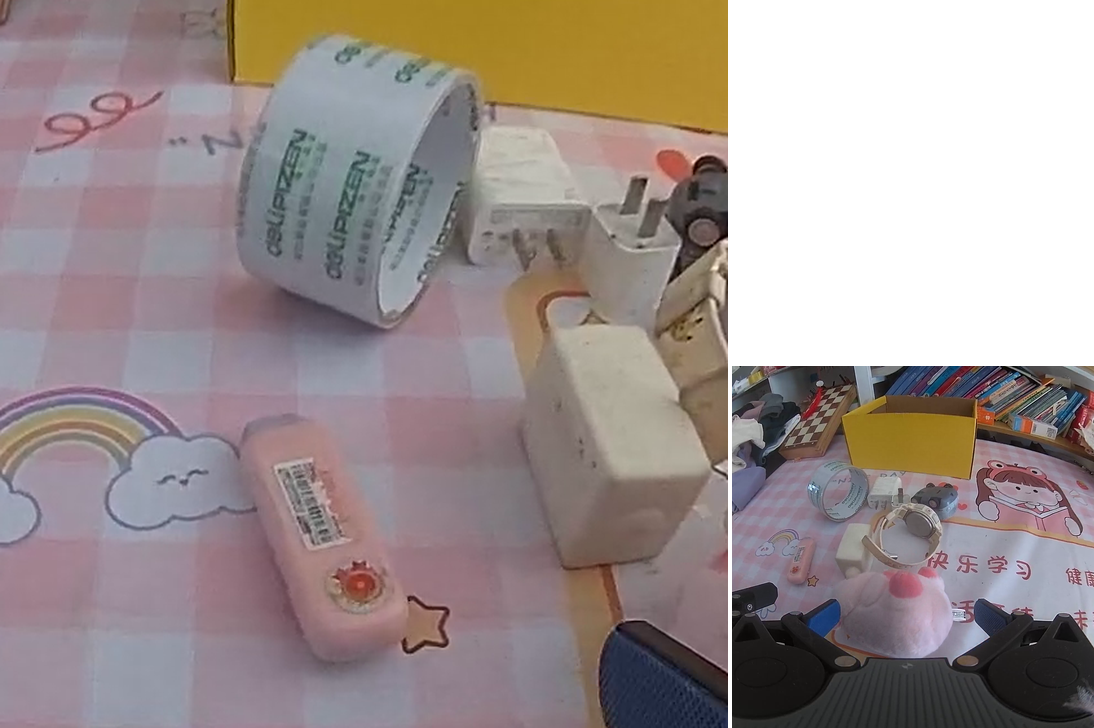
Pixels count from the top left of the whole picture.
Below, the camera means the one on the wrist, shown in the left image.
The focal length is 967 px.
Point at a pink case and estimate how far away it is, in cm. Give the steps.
Position in the image: (323, 536)
Opposite edges: (271, 561), (367, 517)
Size in pixels = sqrt((367 - 271)^2 + (561 - 517)^2) = 106 px
Real size ≈ 2.6 cm
Distance = focal length * real size / size in pixels = 967 * 2.6 / 106 = 23.7 cm
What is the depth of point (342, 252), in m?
0.262
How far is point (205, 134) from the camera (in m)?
0.381
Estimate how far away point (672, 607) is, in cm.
23.8
